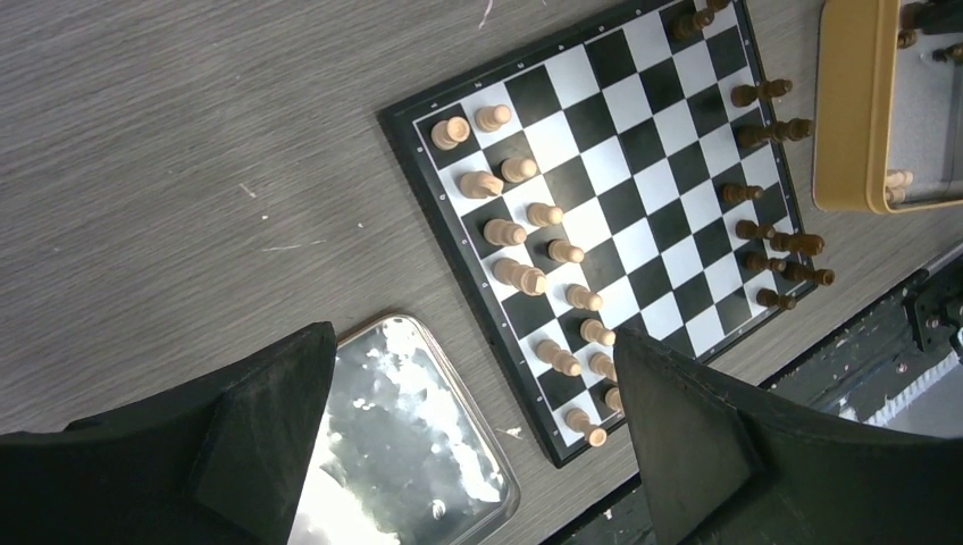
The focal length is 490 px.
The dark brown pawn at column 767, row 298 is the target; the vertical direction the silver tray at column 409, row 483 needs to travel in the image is up.
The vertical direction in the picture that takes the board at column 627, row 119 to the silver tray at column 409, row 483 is down.
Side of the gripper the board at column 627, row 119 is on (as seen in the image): right
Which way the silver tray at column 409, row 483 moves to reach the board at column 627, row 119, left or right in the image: right.
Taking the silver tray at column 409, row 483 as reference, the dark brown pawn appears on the right side in the photo.
